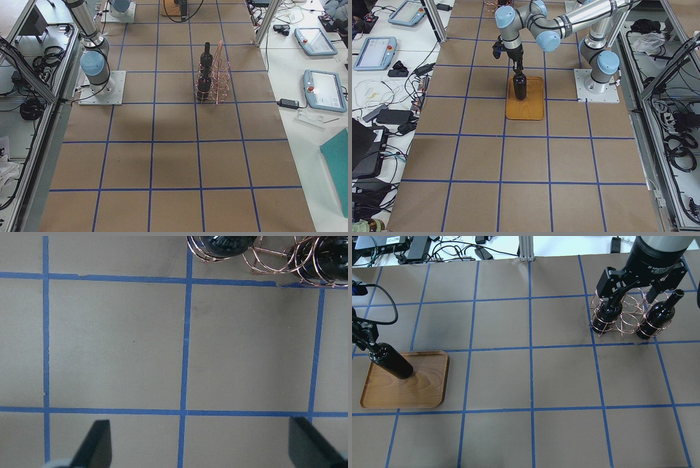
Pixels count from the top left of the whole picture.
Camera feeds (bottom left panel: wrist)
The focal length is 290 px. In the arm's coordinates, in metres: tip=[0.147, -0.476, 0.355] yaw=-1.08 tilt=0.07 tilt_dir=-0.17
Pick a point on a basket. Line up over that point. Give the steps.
Basket: at (268, 253)
Going straight down, the gripper lands at: (175, 338)
Gap right in the image ~ 0.164 m
Gap up in the image ~ 0.142 m
Image right, in the arm's axes = (cos(yaw), sin(yaw)) = (cos(-1.08), sin(-1.08)) = (0.471, -0.882)
Image up, in the arm's axes = (-sin(yaw), cos(yaw)) = (0.882, 0.471)
Move = gap right * image right + gap up * image up = 0.164 * (0.471, -0.882) + 0.142 * (0.882, 0.471) = (0.202, -0.078) m
Target = tip + move = (0.147, -0.476) + (0.202, -0.078) = (0.349, -0.554) m
Distance to move = sqrt(0.202**2 + (-0.078)**2) = 0.217 m
Lined up to begin with (within 0.02 m)? 0.217 >= 0.02, so no
